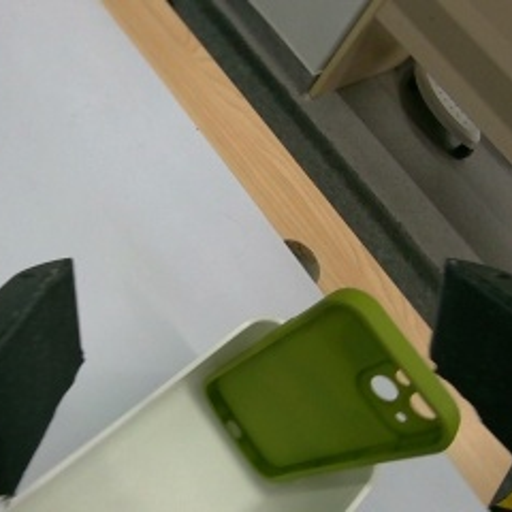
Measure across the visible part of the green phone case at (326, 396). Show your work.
Physical span ≈ 7.6 cm
Opposite edges: (277, 327), (374, 463)
Apparent span = √((374 − 277)² + (463 − 327)²) = 167 px
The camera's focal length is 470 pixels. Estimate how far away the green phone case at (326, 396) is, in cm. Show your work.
Depth = focal length × physical span ÷ apparent span = 470 × 7.6 ÷ 167 = 21.4 cm
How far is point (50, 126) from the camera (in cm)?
35.9
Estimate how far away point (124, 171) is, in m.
0.36
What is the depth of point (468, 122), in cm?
164.1
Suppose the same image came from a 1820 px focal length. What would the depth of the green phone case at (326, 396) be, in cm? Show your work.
Depth = focal length × physical span ÷ apparent span = 1820 × 7.6 ÷ 167 = 82.8 cm
